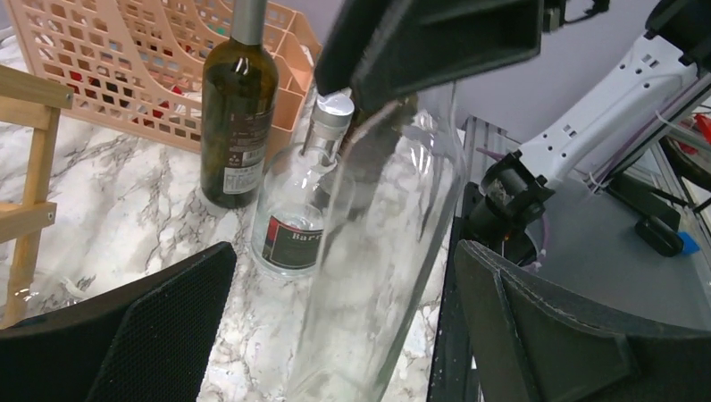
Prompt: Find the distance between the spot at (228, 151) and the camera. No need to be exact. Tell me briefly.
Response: 0.42m from the camera.

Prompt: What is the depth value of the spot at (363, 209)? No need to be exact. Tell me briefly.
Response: Roughly 0.21m.

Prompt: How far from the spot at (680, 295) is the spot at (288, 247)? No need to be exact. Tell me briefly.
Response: approx 0.71m

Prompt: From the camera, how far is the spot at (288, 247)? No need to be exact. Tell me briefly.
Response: Depth: 0.40m.

